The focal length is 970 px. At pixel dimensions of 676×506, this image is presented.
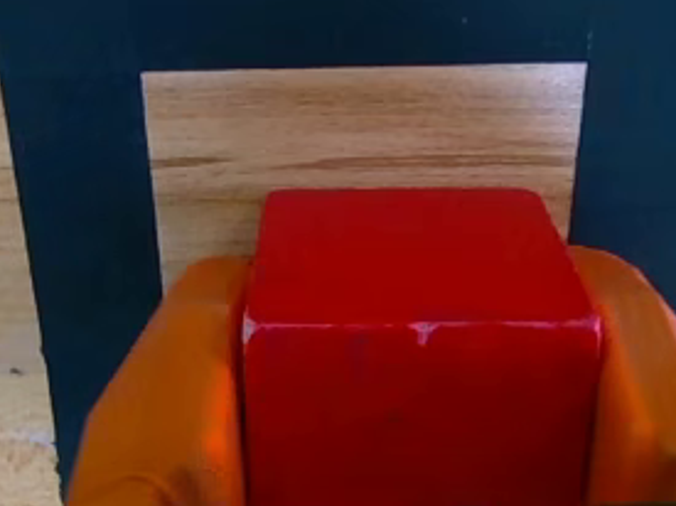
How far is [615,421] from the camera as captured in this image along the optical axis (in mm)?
107

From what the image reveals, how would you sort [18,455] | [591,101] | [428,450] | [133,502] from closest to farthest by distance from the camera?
[133,502], [428,450], [591,101], [18,455]

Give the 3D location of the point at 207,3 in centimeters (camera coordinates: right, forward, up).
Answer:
(-1.8, 13.0, 3.4)

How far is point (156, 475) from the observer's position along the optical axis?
9.7cm

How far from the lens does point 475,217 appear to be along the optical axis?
0.437ft

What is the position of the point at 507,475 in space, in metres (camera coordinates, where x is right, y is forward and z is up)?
(0.021, 0.118, -0.027)

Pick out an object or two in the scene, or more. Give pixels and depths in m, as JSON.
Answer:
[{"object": "red cube", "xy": [416, 350], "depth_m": 0.111}]

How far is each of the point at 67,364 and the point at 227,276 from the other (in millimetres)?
38

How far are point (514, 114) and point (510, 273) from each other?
0.096 feet

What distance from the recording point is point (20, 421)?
0.524 feet

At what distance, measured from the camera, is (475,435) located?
11.6 cm

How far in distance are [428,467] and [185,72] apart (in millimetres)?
63

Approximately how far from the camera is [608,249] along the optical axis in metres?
0.147

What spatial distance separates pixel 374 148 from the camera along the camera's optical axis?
140 mm

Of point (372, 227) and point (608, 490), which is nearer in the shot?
point (608, 490)

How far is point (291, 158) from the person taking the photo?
140 millimetres

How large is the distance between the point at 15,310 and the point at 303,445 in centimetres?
5.9

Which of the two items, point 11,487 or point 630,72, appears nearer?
point 630,72
